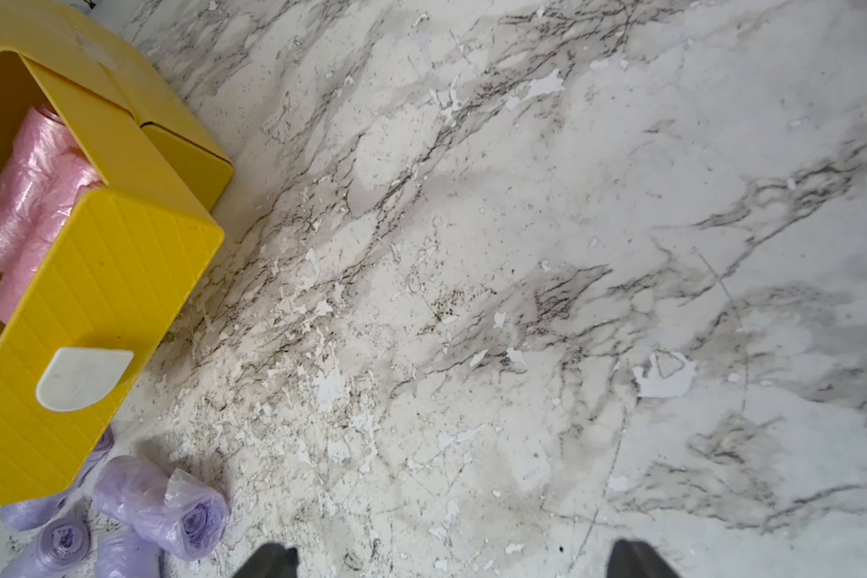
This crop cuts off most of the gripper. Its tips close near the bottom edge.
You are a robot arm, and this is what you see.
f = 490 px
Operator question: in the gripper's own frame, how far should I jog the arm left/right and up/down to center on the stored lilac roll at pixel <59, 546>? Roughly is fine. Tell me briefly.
Move 28 cm to the left and 23 cm down.

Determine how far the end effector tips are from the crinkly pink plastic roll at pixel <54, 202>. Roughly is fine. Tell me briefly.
Approximately 29 cm.

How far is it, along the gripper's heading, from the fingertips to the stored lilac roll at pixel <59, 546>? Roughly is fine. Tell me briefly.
19 cm in the pointing direction.

